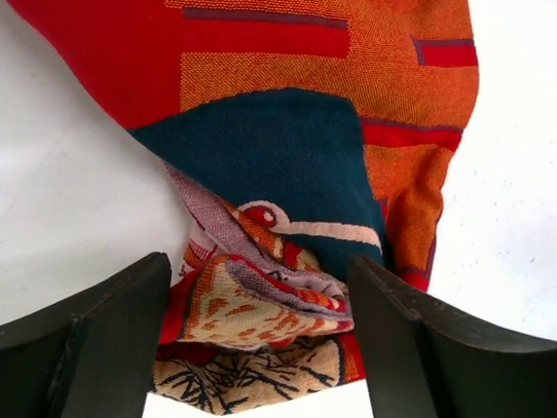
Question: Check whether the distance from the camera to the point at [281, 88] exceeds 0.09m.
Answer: yep

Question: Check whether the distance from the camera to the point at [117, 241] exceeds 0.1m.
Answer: yep

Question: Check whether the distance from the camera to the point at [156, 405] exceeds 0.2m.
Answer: yep

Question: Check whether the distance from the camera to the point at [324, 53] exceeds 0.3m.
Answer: nope

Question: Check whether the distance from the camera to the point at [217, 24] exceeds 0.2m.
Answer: nope

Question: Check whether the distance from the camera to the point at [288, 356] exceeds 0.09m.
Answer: yep

